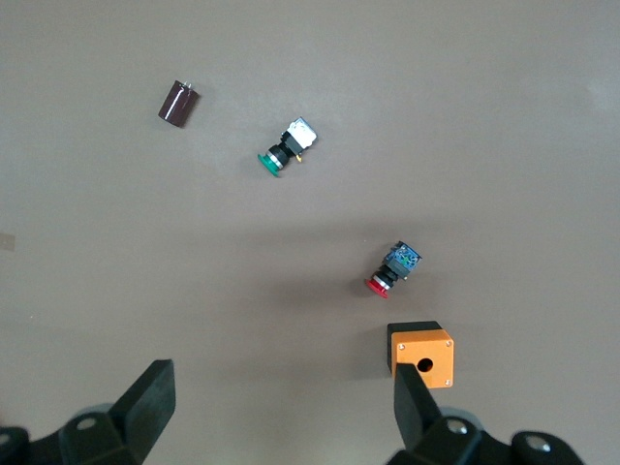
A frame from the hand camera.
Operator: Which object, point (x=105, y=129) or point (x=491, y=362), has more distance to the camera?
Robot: point (x=491, y=362)
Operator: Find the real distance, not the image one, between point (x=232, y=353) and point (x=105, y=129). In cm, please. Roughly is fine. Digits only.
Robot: 36
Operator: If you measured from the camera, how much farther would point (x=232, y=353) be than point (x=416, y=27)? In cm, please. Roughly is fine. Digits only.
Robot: 8
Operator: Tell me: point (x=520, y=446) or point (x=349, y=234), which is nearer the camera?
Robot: point (x=520, y=446)
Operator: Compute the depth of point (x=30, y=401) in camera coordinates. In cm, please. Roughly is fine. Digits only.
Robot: 57
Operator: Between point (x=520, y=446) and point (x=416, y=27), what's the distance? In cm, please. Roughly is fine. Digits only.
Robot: 51
